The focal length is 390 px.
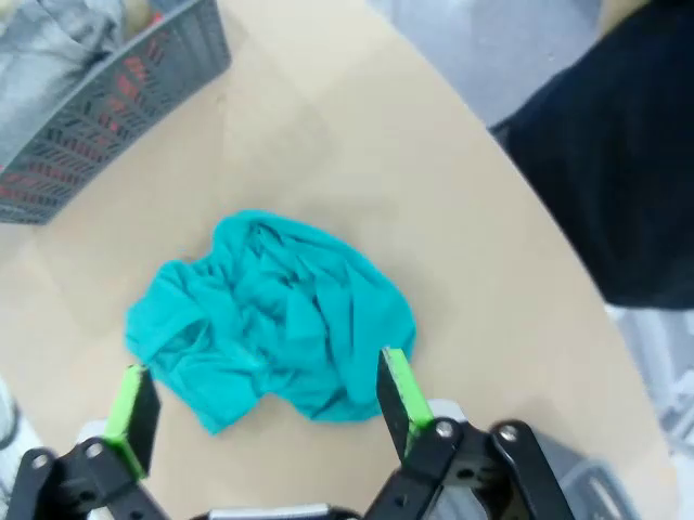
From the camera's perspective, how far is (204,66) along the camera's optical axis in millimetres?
303

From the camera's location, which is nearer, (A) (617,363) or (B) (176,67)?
(B) (176,67)

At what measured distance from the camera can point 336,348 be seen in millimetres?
301

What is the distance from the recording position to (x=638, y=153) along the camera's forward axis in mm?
271

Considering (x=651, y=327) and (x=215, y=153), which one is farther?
(x=651, y=327)

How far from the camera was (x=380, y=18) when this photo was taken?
345mm

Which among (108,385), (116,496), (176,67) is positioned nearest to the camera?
(116,496)

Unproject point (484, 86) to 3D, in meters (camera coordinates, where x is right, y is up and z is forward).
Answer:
(0.481, 0.644, 1.229)

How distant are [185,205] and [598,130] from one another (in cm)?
39.6

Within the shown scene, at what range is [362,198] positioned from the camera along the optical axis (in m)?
0.34

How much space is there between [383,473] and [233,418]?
0.15 m

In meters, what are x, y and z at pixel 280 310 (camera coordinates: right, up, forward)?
(-0.052, -0.032, 0.299)

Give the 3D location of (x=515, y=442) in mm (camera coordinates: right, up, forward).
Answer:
(43, -45, 88)

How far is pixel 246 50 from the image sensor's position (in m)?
0.34

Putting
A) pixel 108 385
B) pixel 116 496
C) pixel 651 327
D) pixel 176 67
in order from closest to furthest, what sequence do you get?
pixel 116 496, pixel 176 67, pixel 108 385, pixel 651 327

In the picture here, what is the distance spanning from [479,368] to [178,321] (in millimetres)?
264

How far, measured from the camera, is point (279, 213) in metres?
0.34

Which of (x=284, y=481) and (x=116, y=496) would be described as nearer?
(x=116, y=496)

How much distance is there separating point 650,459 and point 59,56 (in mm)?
736

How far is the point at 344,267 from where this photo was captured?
1.020 feet

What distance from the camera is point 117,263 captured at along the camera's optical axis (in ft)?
1.08

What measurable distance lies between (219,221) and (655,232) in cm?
40.0

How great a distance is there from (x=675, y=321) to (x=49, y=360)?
1.90 meters
